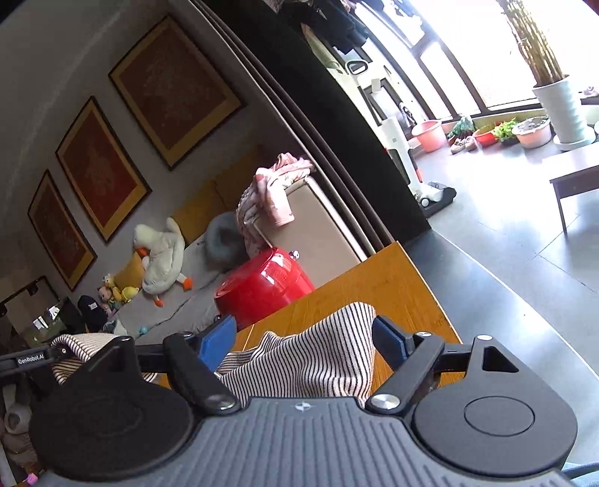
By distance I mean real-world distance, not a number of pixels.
Input: Tell me how far it is between pixel (422, 319) and pixel (234, 112).
Output: 174.4 centimeters.
Input: In three-dimensional space, how far apart are pixel (179, 74) and pixel (280, 340)?
Output: 197.0 centimeters.
Input: If you measured straight from pixel (176, 186) to pixel (364, 324) with a ruler, what would you get?
Output: 186.9 centimeters.
